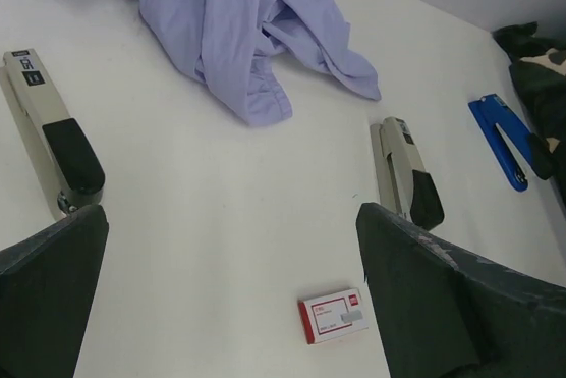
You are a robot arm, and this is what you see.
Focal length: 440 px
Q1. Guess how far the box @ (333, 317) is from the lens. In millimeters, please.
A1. 417 mm.

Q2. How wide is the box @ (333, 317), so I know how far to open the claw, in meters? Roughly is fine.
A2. 0.04 m.

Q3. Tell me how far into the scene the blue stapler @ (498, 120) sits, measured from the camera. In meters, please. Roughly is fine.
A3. 0.65 m.

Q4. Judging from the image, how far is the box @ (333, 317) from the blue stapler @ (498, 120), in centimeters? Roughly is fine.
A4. 44 cm.

